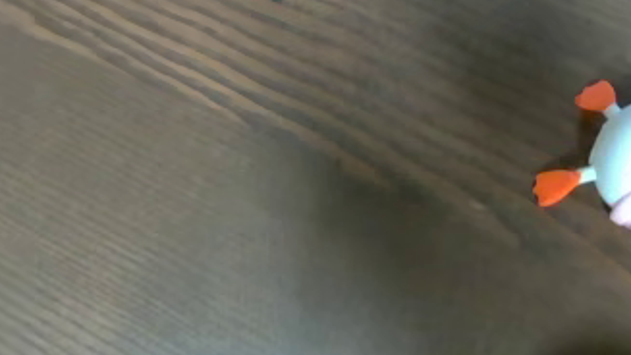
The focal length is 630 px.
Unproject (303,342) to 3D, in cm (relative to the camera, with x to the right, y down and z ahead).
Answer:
(-0.5, 7.2, 27.1)

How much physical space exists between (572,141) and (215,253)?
0.171 m

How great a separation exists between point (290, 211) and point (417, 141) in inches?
2.65

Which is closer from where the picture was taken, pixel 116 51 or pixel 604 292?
pixel 604 292

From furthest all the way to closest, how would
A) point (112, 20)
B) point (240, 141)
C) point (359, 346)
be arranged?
point (112, 20)
point (240, 141)
point (359, 346)

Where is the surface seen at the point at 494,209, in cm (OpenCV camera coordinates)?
(8.0, 1.5, 28.5)

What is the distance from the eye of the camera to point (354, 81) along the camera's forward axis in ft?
0.999

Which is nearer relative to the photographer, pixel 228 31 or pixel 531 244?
pixel 531 244

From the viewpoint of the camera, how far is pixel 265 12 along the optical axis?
0.317m

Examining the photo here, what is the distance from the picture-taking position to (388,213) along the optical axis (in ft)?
0.939

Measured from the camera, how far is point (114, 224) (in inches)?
11.37

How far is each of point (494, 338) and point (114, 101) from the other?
0.209m

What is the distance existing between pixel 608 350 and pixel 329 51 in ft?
0.603

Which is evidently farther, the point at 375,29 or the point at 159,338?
the point at 375,29

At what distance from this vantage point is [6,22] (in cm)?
32.1

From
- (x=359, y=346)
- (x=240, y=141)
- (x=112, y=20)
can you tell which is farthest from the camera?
(x=112, y=20)

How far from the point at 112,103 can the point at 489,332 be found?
206 mm

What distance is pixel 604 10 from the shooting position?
12.22 inches

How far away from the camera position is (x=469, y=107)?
29.9 centimetres

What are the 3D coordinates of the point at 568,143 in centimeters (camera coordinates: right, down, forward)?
(11.5, -1.5, 29.3)

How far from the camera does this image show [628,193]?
0.833ft

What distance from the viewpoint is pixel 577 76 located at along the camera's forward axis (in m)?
0.302

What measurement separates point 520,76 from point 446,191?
0.220 ft
